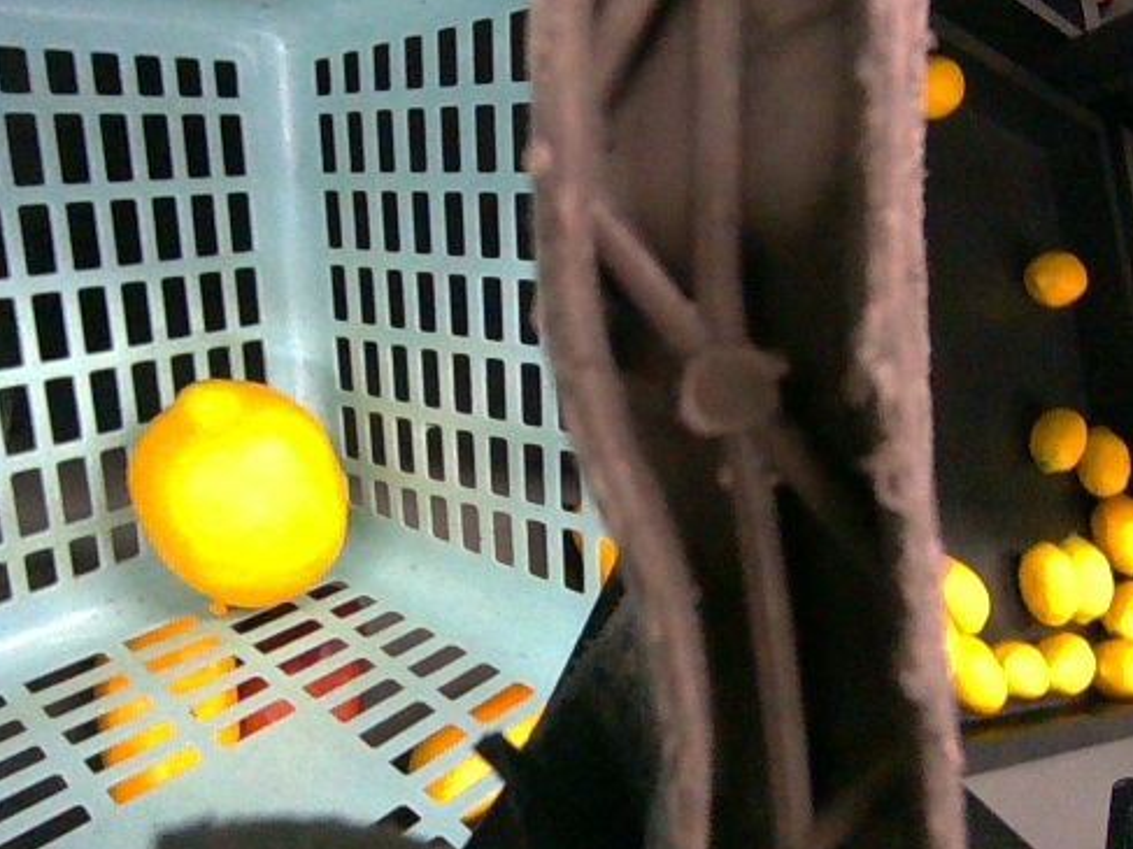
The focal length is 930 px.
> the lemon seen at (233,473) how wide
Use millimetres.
Maybe 70 millimetres.
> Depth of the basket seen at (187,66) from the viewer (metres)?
Maybe 0.30 metres.
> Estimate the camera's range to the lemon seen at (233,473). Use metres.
Depth: 0.28 metres.
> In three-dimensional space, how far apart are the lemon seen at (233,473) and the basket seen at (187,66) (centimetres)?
I get 14 centimetres.
